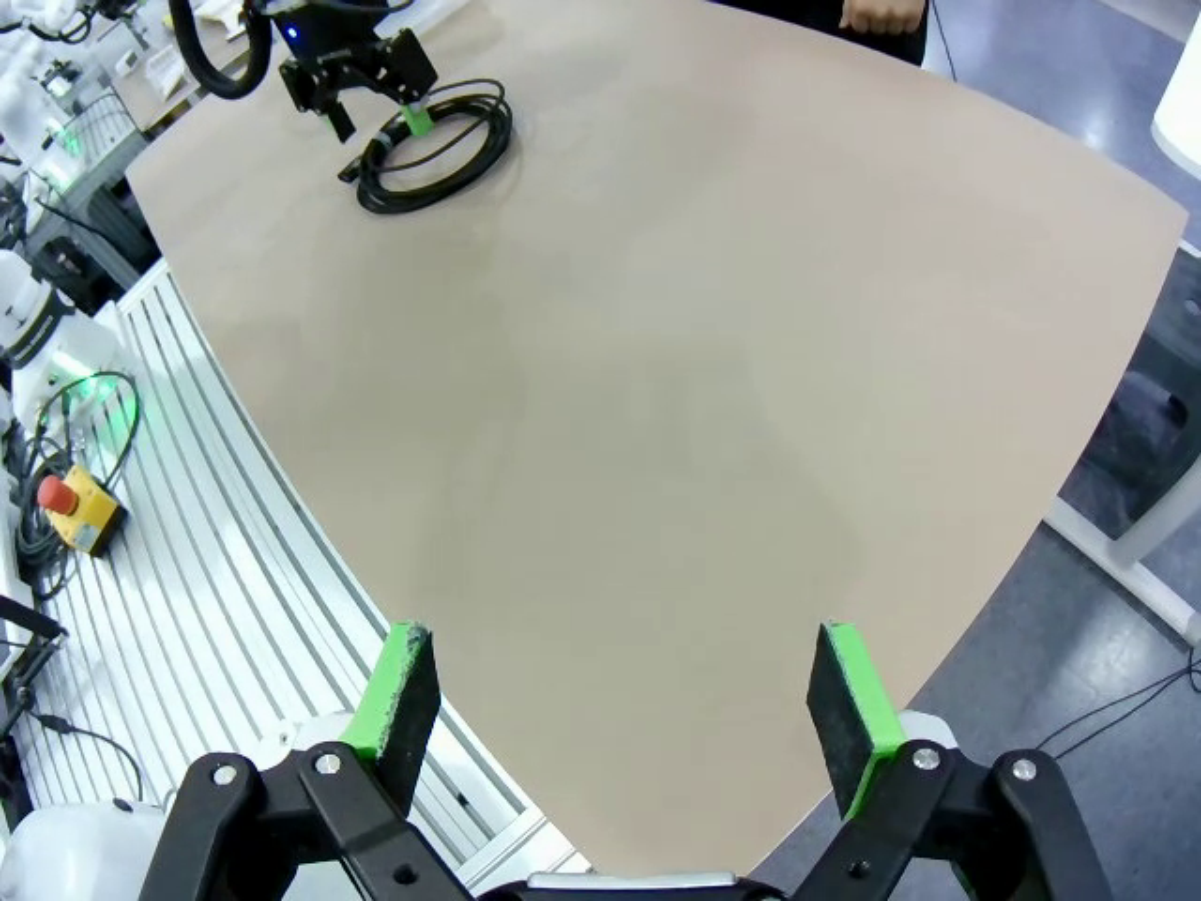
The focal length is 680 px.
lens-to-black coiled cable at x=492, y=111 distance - 0.542 m
